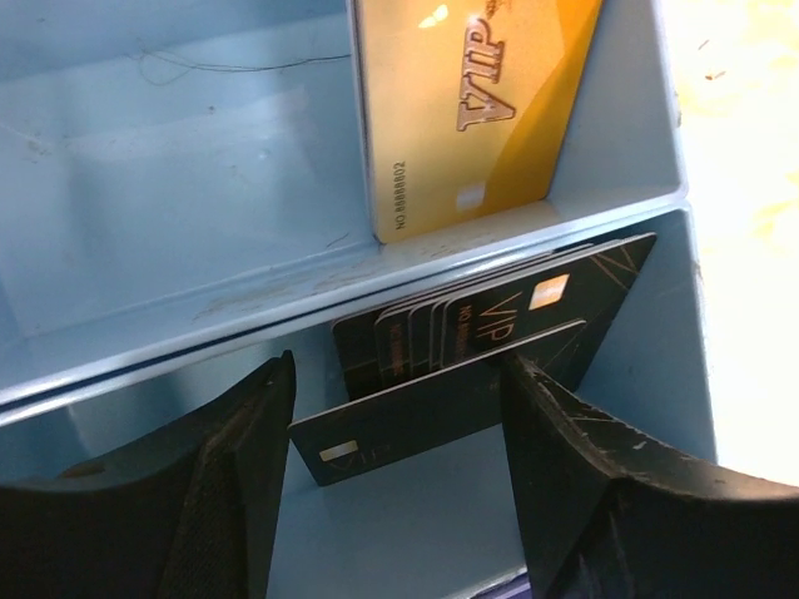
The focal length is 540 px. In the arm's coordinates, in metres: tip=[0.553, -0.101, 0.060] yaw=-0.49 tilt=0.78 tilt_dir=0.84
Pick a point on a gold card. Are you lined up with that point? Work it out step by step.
Gold card: pixel (470, 60)
Spot straight below the gripper: (396, 368)
Error right in the image ≈ 0.010 m
Error up in the image ≈ 0.075 m
Image right, in the arm's axes = (cos(yaw), sin(yaw)) = (cos(-0.49), sin(-0.49)) = (0.882, -0.471)
Image up, in the arm's axes = (-sin(yaw), cos(yaw)) = (0.471, 0.882)
Move = error right × image right + error up × image up = 0.010 × (0.882, -0.471) + 0.075 × (0.471, 0.882) = (0.044, 0.061) m
New position = tip + move = (0.553, -0.101) + (0.044, 0.061) = (0.597, -0.040) m
Length of the move = √(0.044² + 0.061²) = 0.075 m
Lined up (within 0.02 m)? 0.075 ≥ 0.02, so no
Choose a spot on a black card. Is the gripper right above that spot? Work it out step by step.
Black card: pixel (499, 311)
Spot straight below the gripper: (396, 368)
Error right in the image ≈ 0.017 m
Error up in the image ≈ 0.019 m
Image right, in the arm's axes = (cos(yaw), sin(yaw)) = (cos(-0.49), sin(-0.49)) = (0.882, -0.471)
Image up, in the arm's axes = (-sin(yaw), cos(yaw)) = (0.471, 0.882)
Move = error right × image right + error up × image up = 0.017 × (0.882, -0.471) + 0.019 × (0.471, 0.882) = (0.024, 0.009) m
New position = tip + move = (0.553, -0.101) + (0.024, 0.009) = (0.577, -0.092) m
Length of the move = √(0.024² + 0.009²) = 0.026 m
Lined up (within 0.02 m)? 0.026 ≥ 0.02, so no
